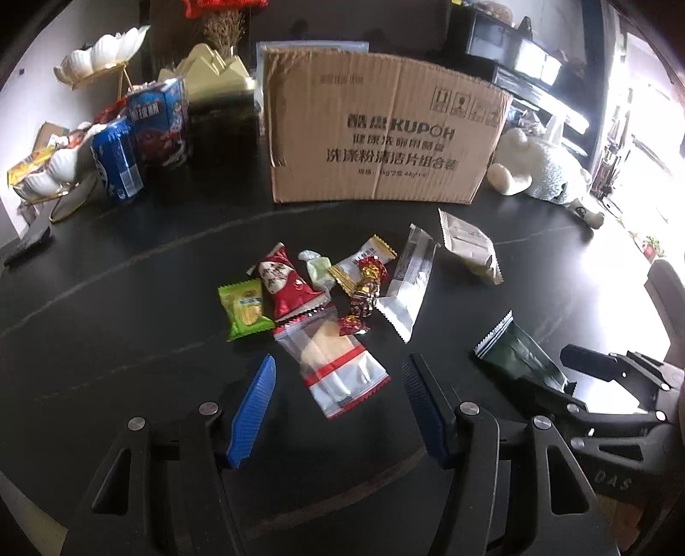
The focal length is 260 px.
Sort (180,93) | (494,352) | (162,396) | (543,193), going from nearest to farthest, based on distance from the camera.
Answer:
1. (162,396)
2. (494,352)
3. (180,93)
4. (543,193)

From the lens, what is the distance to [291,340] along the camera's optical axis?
15.4cm

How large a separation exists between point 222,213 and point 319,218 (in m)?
0.099

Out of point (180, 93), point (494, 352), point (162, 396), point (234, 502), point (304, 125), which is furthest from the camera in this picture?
point (180, 93)

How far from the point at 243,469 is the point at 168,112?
0.400m

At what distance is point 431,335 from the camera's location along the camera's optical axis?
17.1cm

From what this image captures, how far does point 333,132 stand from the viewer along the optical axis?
0.630ft

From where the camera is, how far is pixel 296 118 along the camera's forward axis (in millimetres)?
176

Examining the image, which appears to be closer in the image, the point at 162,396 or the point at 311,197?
the point at 162,396

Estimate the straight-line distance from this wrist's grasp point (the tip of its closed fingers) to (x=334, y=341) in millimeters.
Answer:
24

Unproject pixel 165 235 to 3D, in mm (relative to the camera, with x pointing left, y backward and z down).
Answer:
(171, -214, -54)

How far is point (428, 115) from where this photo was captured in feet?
0.604

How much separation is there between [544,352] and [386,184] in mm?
217

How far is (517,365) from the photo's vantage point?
0.148 m

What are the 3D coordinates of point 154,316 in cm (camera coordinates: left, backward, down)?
(13.9, -16.2, 1.9)

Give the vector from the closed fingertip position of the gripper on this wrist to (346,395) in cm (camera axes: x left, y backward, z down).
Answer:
(-0.4, -1.1, 2.5)

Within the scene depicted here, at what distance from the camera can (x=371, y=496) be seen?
108mm

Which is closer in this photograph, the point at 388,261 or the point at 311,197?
the point at 388,261

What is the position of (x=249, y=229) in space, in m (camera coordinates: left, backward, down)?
(0.081, -0.224, -0.055)

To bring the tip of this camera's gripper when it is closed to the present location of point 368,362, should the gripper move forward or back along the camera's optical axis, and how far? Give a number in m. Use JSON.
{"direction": "forward", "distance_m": 0.021}

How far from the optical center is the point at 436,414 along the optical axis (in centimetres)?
7.3

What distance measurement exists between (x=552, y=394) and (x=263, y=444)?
163mm

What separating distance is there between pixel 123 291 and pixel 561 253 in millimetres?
493

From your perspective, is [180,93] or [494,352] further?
[180,93]

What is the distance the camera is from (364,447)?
125 millimetres

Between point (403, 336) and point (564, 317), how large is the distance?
186mm

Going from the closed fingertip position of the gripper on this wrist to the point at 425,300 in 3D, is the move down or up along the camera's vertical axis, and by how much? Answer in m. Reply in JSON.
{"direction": "up", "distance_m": 0.028}
